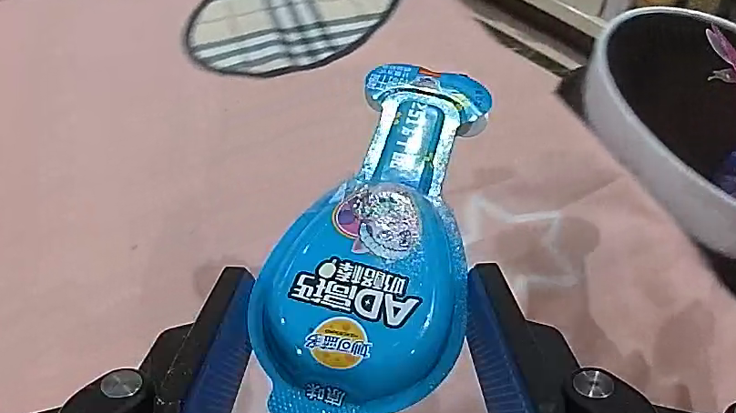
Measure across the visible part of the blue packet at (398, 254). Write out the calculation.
Actual size ~ 3.8 cm
Edge pixels: (294, 222), (465, 276)
Size in pixels = sqrt((465 - 294)**2 + (276 - 222)**2) = 179 px
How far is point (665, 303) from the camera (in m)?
0.203
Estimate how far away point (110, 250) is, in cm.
20.8
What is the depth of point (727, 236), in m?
0.216
